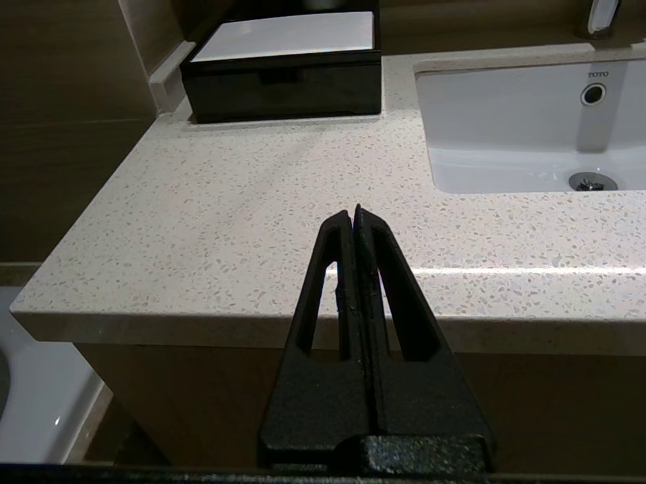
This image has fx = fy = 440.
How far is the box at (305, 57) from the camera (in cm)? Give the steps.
Physical size ≈ 20.8 cm
Opposite edges: (182, 63), (380, 54)
Size in pixels = sqrt((380 - 182)^2 + (63 - 54)^2) = 198 px
Depth = focal length * physical size / size in pixels = 440 * 20.8 / 198 = 46.2 cm
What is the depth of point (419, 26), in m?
0.64
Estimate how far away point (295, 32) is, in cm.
50.3
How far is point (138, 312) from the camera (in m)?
0.30
